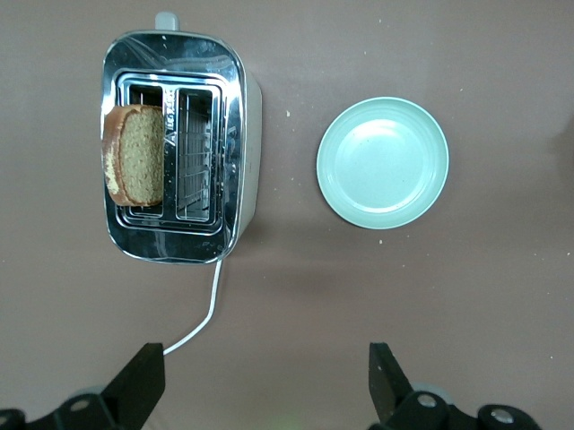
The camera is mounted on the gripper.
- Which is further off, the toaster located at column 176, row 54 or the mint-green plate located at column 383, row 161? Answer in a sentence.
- My answer is the mint-green plate.
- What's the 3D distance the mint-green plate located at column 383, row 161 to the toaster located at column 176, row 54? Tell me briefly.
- Somewhere around 33.2 cm.
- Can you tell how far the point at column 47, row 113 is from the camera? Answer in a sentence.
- It's roughly 54.1 cm from the lens.
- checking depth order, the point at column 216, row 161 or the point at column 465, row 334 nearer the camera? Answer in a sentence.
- The point at column 216, row 161 is in front.
